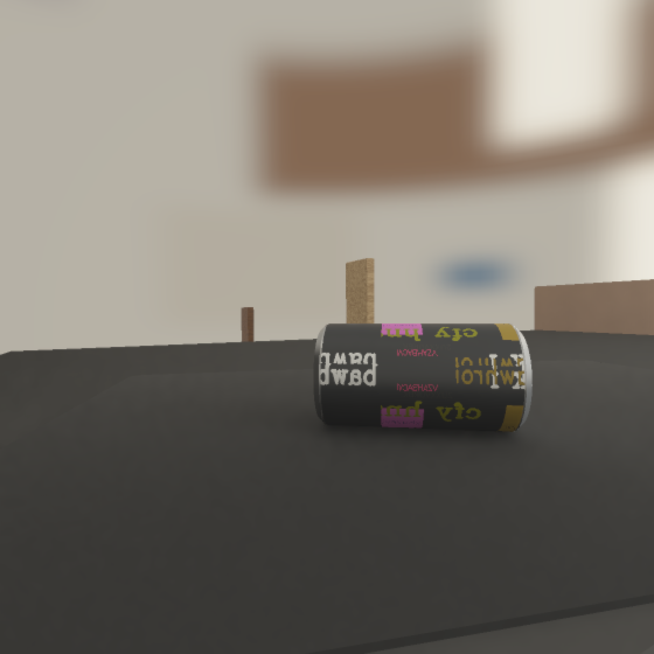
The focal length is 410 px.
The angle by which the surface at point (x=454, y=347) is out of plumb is 39 degrees.
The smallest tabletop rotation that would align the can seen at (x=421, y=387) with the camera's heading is 81 degrees.
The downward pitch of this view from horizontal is 2 degrees.
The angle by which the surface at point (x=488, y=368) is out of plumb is 17 degrees.
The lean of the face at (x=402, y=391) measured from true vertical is 8 degrees.
